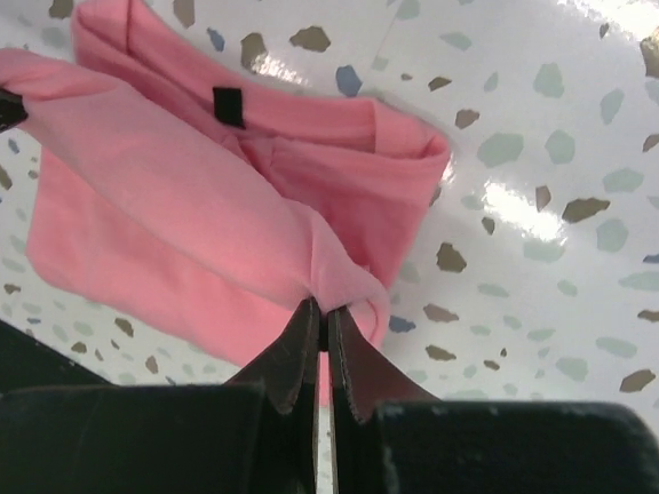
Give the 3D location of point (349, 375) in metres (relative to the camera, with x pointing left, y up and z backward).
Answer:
(-0.004, -0.024, -0.083)

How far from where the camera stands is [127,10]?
223 mm

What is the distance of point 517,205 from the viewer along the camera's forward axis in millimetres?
223

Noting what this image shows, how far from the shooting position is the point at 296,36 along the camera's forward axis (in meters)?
0.21

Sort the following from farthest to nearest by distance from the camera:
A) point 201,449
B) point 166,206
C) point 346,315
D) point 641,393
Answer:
1. point 641,393
2. point 166,206
3. point 346,315
4. point 201,449

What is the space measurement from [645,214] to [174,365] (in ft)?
1.09

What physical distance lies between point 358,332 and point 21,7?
0.27 metres

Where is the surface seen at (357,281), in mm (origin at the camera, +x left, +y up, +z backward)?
(-9, -11, -147)

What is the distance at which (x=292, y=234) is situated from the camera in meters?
0.15

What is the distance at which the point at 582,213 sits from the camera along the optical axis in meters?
0.22

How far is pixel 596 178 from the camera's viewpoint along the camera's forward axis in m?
0.21

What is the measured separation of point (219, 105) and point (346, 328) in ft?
0.55

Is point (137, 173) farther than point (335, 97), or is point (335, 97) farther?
point (335, 97)

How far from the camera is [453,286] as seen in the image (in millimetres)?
255

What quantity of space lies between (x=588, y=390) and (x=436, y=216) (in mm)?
143

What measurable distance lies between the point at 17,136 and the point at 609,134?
0.34m

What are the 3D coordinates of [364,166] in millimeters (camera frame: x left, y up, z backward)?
(-17, 40, -223)

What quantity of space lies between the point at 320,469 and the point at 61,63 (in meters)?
0.20

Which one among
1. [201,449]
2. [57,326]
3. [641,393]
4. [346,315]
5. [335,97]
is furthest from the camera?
[57,326]

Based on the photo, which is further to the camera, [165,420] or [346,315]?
[346,315]

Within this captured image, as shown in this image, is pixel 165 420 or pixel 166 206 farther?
pixel 166 206

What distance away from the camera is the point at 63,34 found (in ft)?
0.81

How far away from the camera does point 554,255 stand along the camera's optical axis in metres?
0.23
